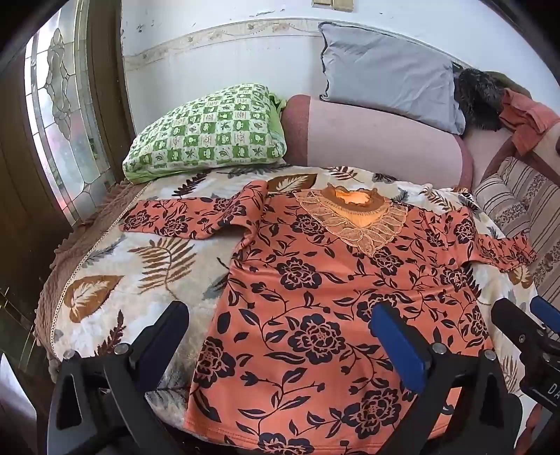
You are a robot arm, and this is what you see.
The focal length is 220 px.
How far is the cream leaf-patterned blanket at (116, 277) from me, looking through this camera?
12.8 inches

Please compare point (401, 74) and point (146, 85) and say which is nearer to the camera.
Point (401, 74)

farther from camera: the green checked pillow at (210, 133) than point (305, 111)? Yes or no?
No

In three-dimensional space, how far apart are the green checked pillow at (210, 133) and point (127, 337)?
21.2 inches

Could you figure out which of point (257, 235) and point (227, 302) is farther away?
Point (257, 235)

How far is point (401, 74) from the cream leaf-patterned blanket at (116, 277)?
42.6 inches

